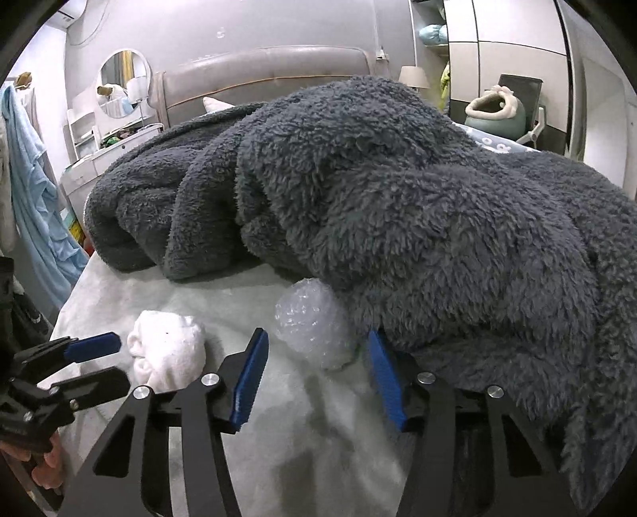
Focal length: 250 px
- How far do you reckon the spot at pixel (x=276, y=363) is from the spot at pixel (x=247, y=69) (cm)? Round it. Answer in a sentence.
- The spot at pixel (x=276, y=363) and the spot at pixel (x=247, y=69) sit about 170 cm from each other.
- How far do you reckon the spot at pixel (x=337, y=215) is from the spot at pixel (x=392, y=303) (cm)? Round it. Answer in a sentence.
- The spot at pixel (x=337, y=215) and the spot at pixel (x=392, y=303) sit about 4 cm from each other.
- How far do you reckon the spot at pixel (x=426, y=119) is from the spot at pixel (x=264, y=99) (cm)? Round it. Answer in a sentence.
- The spot at pixel (x=426, y=119) and the spot at pixel (x=264, y=99) sit about 156 cm from each other.
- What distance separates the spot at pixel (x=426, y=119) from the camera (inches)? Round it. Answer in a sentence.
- Looking through the camera, the spot at pixel (x=426, y=119) is about 4 in away.
